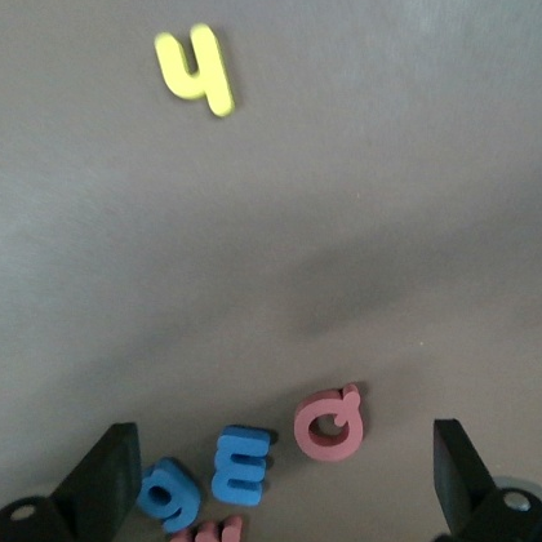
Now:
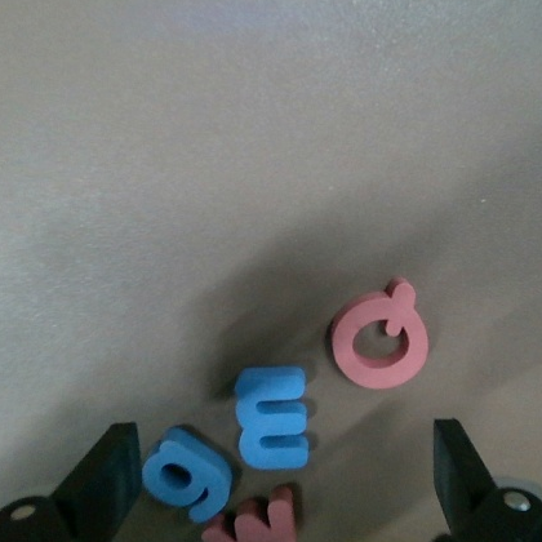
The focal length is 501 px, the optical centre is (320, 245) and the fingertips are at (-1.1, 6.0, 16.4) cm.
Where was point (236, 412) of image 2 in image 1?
[215, 458]
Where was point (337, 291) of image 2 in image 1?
[305, 384]
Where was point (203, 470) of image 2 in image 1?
[180, 494]
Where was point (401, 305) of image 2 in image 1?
[349, 406]
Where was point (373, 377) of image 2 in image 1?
[319, 452]
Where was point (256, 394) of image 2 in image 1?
[232, 447]
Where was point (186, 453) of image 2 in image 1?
[170, 480]
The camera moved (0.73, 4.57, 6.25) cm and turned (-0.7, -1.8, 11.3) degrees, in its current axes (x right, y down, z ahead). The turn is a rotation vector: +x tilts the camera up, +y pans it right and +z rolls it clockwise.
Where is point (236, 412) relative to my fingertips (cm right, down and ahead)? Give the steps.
Same point in image 1: (215, 458)
Lens distortion: small
Without the rotation = (215, 458) rotated by (0.7, 1.8, -11.3) degrees = (274, 465)
Shift in y = 465 - 412 = 53 px
Pixels from centre = 465 - 245 = 220 px
Depth = (focal length × move down - pixels from centre × move ahead) / shift = (501 × 4.57 - 220 × 6.25) / 53 = (2289.57 - 1375) / 53 = 914.57 / 53 = 17.3 cm
Right of the camera = (x - centre x) × depth / focal length = (236 - 320) × 17.3 / 501 = -2.9 cm
Down from the camera = (y - centre y) × depth / focal length = (412 - 245) × 17.3 / 501 = 5.8 cm
Offset = (right, down, depth) - fingertips = (-2.9, 5.8, 17.3) - (-1.1, 6.0, 16.4) = (-1.8, -0.2, 0.9) cm
Is that point where the fingertips would close? maybe
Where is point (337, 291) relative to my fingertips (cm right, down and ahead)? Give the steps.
Same point in image 1: (305, 384)
Lens distortion: small
Without the rotation = (305, 384) rotated by (0.7, 1.8, -11.3) degrees = (348, 376)
Shift in y = 376 - 291 = 85 px
Pixels from centre = 376 - 245 = 131 px
Depth = (focal length × move down - pixels from centre × move ahead) / shift = (501 × 4.57 - 131 × 6.25) / 85 = (2289.57 - 818.75) / 85 = 1470.82 / 85 = 17.3 cm
Right of the camera = (x - centre x) × depth / focal length = (337 - 320) × 17.3 / 501 = 0.6 cm
Down from the camera = (y - centre y) × depth / focal length = (291 - 245) × 17.3 / 501 = 1.6 cm
Offset = (right, down, depth) - fingertips = (0.6, 1.6, 17.3) - (-1.1, 6.0, 16.4) = (1.7, -4.4, 0.9) cm
Is that point where the fingertips would close? no
